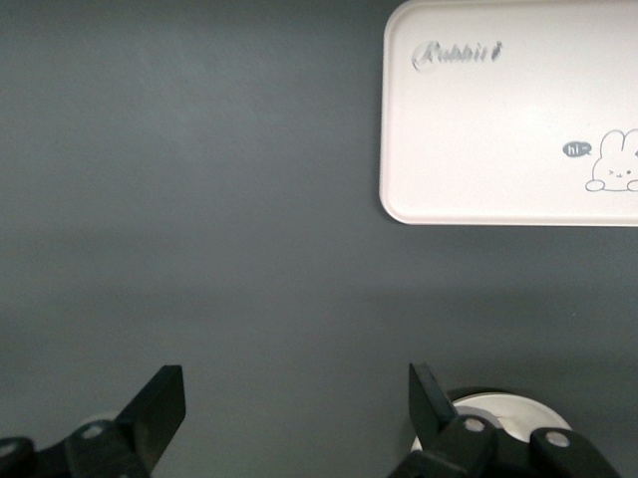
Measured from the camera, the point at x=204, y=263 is 46.7 centimeters away.
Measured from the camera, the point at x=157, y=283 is 48.0 centimeters away.
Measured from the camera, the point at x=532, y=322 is 44.5 centimeters away.
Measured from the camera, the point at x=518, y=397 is 45.2 centimeters away.
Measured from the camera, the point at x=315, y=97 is 41.1 centimeters away.
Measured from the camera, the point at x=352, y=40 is 39.5 centimeters away.
